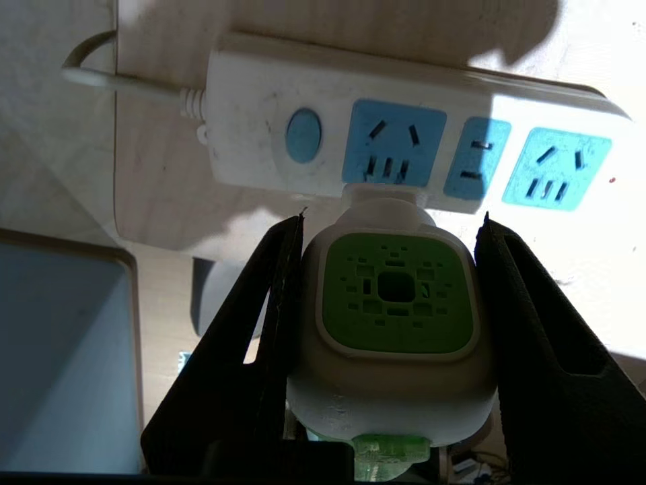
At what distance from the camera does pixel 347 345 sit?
0.091m

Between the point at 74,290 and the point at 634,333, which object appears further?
the point at 74,290

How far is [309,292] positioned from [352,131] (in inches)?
2.99

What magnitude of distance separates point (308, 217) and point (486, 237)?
0.120 m

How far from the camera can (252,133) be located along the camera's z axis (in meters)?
0.164

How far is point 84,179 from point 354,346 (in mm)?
1178

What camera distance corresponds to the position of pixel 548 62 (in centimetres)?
16.6

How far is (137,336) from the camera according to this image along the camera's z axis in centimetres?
135.6

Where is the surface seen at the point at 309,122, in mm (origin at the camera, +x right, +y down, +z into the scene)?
(-4, -42, 155)

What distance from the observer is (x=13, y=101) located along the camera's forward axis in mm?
1006

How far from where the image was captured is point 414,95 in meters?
0.149

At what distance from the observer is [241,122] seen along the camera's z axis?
0.532ft

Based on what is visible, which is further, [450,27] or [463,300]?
[450,27]

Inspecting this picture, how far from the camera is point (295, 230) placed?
11.7 cm

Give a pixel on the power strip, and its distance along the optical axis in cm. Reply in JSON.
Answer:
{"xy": [258, 135], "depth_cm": 16.4}

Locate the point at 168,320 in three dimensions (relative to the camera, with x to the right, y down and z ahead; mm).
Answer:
(-462, 238, 1350)

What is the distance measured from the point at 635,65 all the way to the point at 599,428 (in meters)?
0.164

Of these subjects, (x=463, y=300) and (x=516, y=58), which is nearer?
(x=463, y=300)
